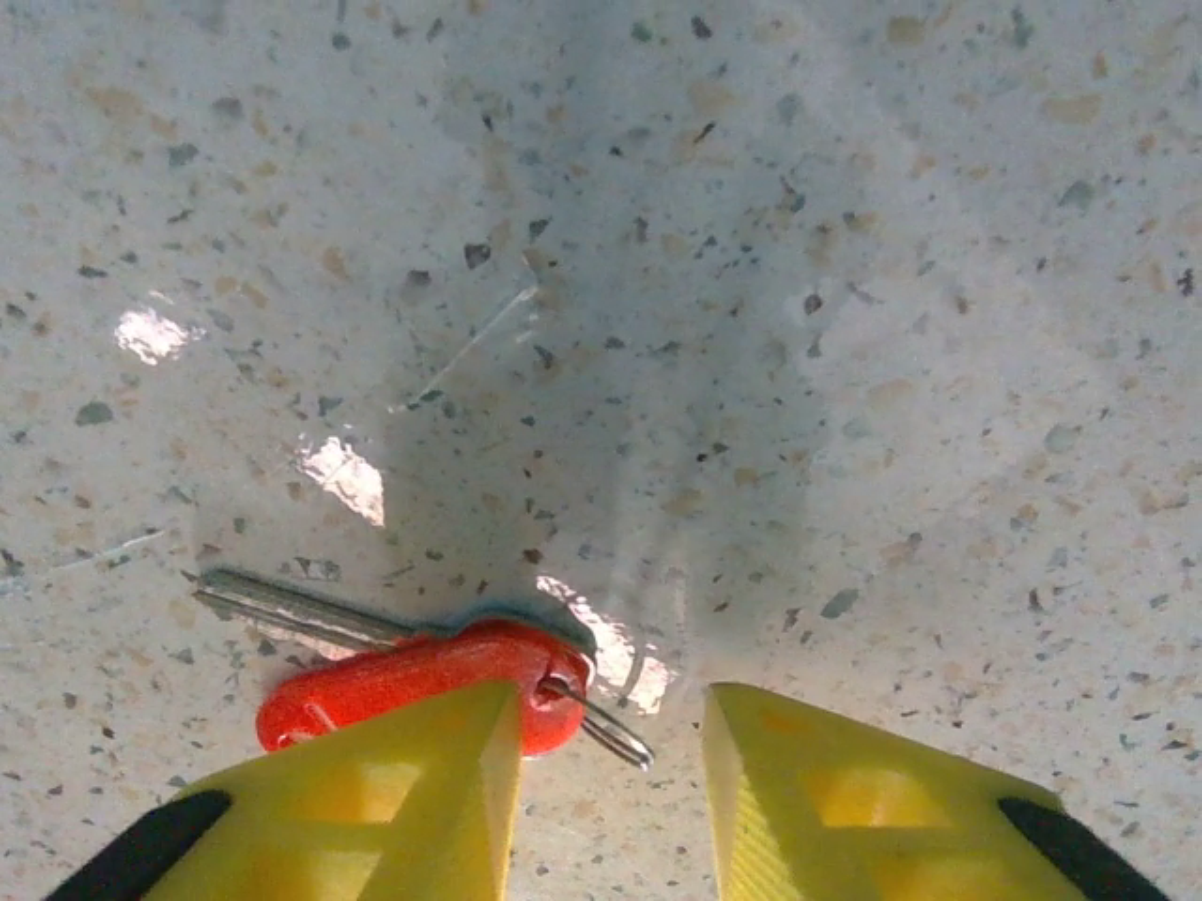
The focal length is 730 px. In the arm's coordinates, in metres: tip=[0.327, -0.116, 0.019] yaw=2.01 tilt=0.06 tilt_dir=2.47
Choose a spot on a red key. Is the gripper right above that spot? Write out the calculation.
Red key: pixel (361, 686)
Going straight down, the gripper lands at: (607, 667)
Offset right in the image ~ -0.033 m
Offset up in the image ~ 0.000 m
Image right, in the arm's axes = (cos(yaw), sin(yaw)) = (cos(2.01), sin(2.01)) = (-0.425, 0.905)
Image up, in the arm's axes = (-sin(yaw), cos(yaw)) = (-0.905, -0.425)
Move = offset right * image right + offset up * image up = -0.033 * (-0.425, 0.905) + 0.000 * (-0.905, -0.425) = (0.014, -0.030) m
Target = tip + move = (0.327, -0.116) + (0.014, -0.030) = (0.341, -0.146) m
Length of the move = sqrt(0.014**2 + (-0.030)**2) = 0.033 m
Lined up (within 0.02 m)? 0.033 >= 0.02, so no
